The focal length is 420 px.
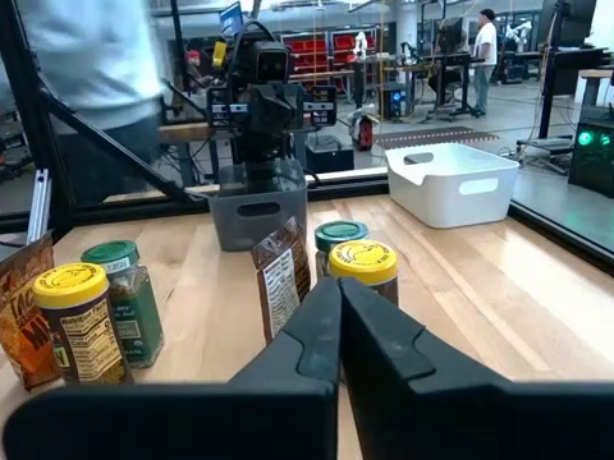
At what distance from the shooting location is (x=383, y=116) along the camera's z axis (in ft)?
18.088

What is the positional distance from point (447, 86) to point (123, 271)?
19.423ft

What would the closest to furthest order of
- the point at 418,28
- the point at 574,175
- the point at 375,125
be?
the point at 574,175 < the point at 418,28 < the point at 375,125

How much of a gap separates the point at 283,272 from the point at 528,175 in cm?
407.2

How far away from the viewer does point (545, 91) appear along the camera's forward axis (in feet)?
13.367

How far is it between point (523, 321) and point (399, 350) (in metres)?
0.376

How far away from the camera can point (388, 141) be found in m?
5.067

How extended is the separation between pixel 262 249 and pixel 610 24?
456.1 cm

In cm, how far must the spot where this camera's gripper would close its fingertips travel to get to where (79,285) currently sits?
23.7

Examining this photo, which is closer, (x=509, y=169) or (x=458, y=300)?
(x=458, y=300)

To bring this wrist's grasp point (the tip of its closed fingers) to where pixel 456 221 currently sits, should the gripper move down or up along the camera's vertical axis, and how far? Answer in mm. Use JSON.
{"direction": "up", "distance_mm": 31}

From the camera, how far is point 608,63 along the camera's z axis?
3.442 m

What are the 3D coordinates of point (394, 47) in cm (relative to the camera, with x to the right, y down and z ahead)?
(100.2, -209.0, 481.3)

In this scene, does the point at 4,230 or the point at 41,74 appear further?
the point at 4,230

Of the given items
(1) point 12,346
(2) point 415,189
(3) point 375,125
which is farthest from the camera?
(3) point 375,125

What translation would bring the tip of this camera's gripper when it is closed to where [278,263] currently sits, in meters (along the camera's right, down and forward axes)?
(-0.027, 0.005, 0.191)

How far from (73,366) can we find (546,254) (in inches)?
19.93

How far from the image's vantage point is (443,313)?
0.407m

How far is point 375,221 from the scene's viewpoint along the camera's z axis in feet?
2.133

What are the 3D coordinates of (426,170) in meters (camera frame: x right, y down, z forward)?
(0.214, -0.107, 0.758)

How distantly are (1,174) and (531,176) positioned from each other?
4790mm

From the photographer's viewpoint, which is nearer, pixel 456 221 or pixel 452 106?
pixel 456 221

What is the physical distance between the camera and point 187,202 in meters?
0.741

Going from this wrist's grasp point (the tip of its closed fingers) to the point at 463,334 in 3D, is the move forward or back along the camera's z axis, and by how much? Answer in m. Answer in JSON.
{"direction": "forward", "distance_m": 0.268}

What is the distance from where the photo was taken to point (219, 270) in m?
0.528

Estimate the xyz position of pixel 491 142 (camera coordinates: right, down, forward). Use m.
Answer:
(2.016, -0.957, 4.616)

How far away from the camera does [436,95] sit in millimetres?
5530
